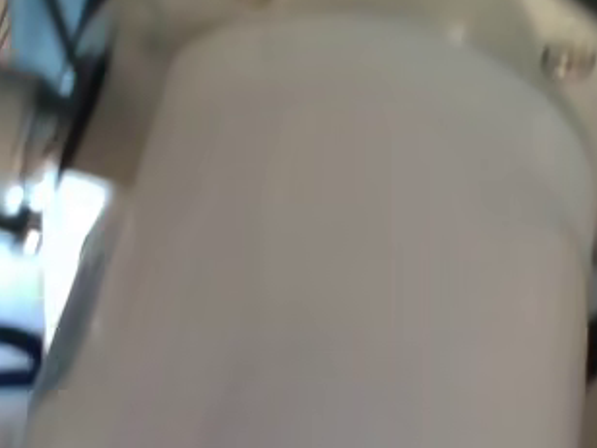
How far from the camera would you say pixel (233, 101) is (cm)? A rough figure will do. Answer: 19 centimetres
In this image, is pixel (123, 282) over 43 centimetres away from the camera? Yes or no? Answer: no
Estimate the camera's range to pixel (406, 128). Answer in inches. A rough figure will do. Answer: 7 inches
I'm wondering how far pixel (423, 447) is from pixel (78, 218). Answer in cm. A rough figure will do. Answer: 8 centimetres
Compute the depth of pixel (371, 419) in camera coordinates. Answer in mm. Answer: 153 millimetres
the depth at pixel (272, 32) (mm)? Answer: 195 millimetres
